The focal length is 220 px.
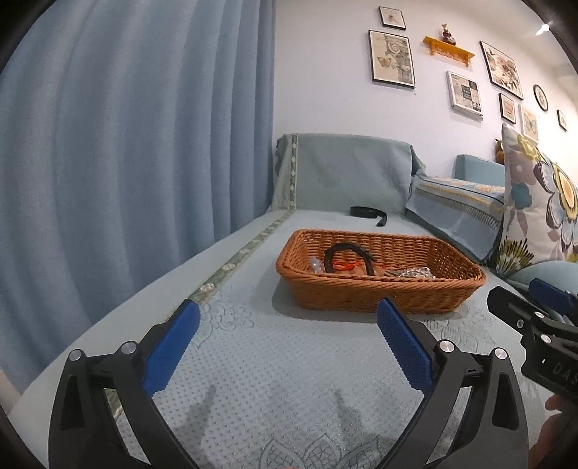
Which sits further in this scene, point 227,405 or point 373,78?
point 373,78

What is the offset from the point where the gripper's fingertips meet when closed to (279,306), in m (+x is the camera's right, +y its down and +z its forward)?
(-0.012, 0.054, 0.153)

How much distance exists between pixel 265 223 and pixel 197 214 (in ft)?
0.954

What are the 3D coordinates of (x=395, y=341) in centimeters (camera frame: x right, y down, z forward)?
(4.9, 4.7, 8.5)

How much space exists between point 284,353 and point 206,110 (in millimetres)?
663

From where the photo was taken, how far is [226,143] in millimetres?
720

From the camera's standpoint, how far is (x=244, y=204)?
0.927 metres

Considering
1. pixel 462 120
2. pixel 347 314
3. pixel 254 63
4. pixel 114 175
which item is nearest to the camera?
pixel 347 314

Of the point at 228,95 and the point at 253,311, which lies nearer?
the point at 253,311

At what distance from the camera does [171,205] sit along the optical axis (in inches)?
19.12

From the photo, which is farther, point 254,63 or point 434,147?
point 434,147

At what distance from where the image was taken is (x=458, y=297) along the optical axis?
218 mm

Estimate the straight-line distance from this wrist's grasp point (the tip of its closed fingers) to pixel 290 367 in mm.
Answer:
102

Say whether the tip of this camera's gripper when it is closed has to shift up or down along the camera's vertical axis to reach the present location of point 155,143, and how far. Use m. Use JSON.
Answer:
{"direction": "up", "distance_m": 0.250}

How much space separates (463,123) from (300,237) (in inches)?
62.73

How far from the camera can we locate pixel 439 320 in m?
0.229

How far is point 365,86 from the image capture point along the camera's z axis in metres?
1.125

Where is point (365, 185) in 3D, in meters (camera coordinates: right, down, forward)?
(0.409, -0.285, 1.122)

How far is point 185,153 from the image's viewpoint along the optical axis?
1.832ft

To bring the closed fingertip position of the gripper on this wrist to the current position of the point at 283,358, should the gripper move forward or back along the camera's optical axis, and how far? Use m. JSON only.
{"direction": "forward", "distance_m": 0.064}

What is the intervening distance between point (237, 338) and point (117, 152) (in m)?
0.399

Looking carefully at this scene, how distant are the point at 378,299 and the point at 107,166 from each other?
485 mm

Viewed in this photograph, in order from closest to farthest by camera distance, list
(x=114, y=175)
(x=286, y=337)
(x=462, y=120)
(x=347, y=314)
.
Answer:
1. (x=286, y=337)
2. (x=347, y=314)
3. (x=114, y=175)
4. (x=462, y=120)

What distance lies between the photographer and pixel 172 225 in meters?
0.493

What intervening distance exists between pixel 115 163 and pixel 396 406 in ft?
1.759

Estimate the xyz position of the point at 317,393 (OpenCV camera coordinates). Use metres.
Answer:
(0.024, 0.131, 0.154)

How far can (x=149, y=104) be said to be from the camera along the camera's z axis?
1.163 ft
